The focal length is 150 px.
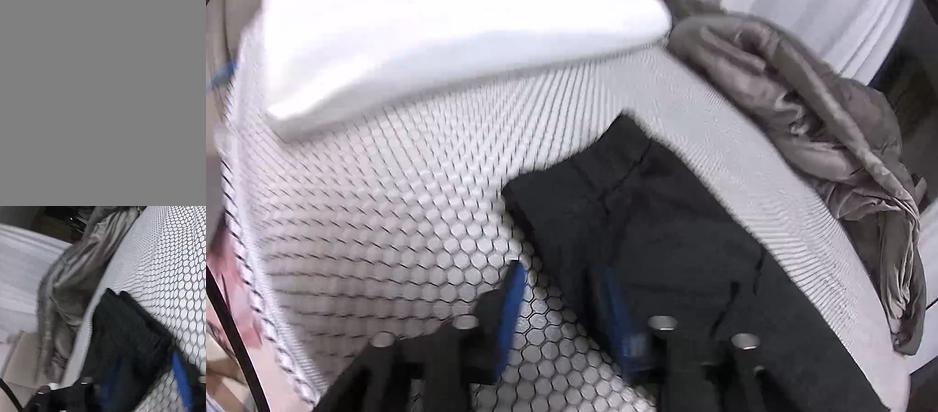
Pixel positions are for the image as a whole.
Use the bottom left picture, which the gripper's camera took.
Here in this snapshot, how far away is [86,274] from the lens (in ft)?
2.41

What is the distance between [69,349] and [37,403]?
85.6cm

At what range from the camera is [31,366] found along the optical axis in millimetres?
1497

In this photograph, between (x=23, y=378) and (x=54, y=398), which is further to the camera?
(x=23, y=378)

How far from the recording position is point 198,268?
0.12m

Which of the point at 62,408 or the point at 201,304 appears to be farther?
the point at 201,304

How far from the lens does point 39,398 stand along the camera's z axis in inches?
2.79

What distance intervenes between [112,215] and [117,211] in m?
0.03

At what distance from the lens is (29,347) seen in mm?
1712

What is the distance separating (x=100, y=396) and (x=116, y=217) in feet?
2.35

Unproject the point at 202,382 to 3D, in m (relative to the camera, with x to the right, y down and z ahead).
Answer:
(0.054, 0.043, 0.063)

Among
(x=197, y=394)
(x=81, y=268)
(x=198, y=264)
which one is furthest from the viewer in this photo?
(x=81, y=268)

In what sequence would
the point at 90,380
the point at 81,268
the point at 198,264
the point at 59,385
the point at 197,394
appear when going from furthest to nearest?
the point at 59,385 > the point at 81,268 > the point at 198,264 > the point at 90,380 > the point at 197,394

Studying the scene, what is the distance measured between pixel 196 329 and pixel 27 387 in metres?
1.66

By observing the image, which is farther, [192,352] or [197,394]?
[192,352]

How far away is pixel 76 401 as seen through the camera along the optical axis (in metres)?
0.07

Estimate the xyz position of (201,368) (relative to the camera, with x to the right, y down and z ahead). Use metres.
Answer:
(0.071, 0.046, 0.087)

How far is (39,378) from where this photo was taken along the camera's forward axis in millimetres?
1425

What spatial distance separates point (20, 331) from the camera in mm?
1916

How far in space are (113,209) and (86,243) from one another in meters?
0.21

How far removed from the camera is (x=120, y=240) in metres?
0.66

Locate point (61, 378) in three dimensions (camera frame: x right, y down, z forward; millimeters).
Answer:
(-336, 499, 988)

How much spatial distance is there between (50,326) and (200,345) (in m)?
0.80
